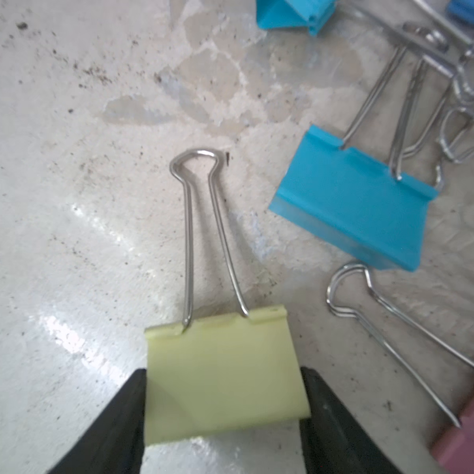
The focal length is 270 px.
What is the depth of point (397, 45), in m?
0.116
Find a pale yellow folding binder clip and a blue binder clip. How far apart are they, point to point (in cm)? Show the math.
Pale yellow folding binder clip: at (223, 374), depth ≈ 8.6 cm
Blue binder clip: at (275, 18), depth ≈ 11.5 cm
Offset across the image ≈ 13.1 cm
Depth offset = 11.5 − 8.6 = 2.9 cm
Distance = √(offset across the image² + depth offset²) = √(13.1² + 2.9²) = 13.4 cm
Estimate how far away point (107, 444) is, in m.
0.063
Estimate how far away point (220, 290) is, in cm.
11.3
